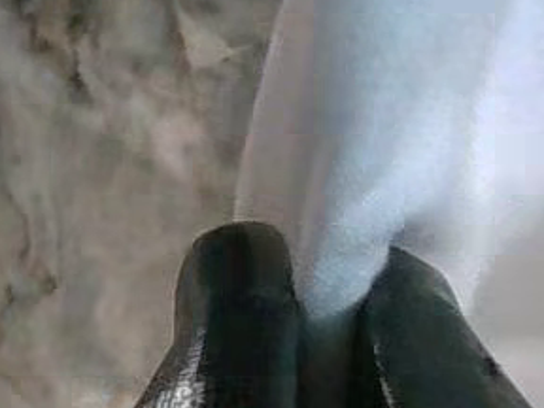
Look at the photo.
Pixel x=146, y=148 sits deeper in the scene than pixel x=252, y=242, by 0.87 m.
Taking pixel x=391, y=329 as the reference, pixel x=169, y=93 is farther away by 0.92 m.
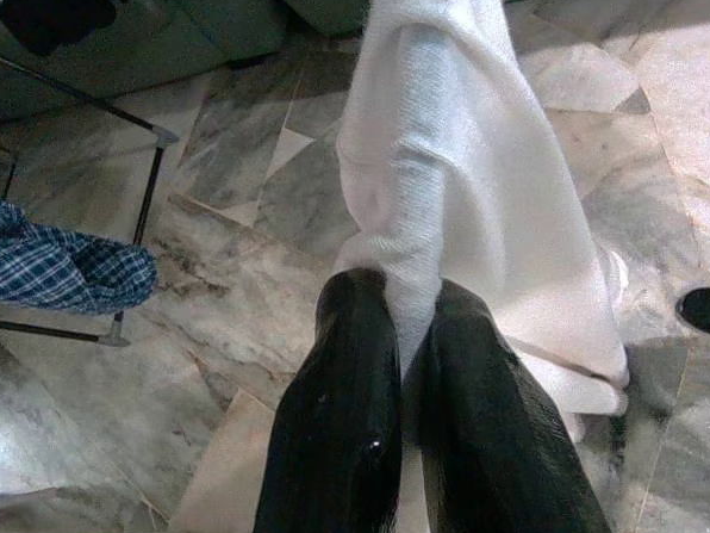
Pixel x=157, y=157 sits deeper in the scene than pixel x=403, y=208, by 1.11 m.
